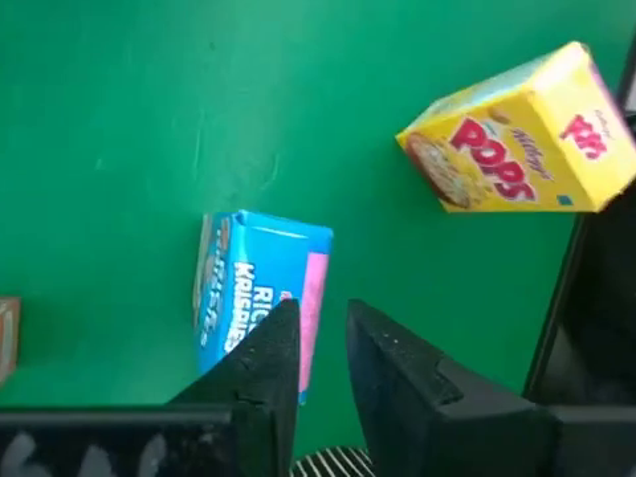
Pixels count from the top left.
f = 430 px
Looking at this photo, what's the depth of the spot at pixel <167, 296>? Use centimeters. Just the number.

26.0

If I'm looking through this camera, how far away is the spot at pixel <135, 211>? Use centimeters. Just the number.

25.1

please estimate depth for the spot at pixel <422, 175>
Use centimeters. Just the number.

32.0

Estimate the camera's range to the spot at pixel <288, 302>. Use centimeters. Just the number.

10.4

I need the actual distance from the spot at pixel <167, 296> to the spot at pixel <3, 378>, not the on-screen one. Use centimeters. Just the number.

9.4

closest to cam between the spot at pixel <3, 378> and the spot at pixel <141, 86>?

spot at pixel <3, 378>

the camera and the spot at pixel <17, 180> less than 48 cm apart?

yes

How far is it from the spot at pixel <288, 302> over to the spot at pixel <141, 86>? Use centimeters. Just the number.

20.6

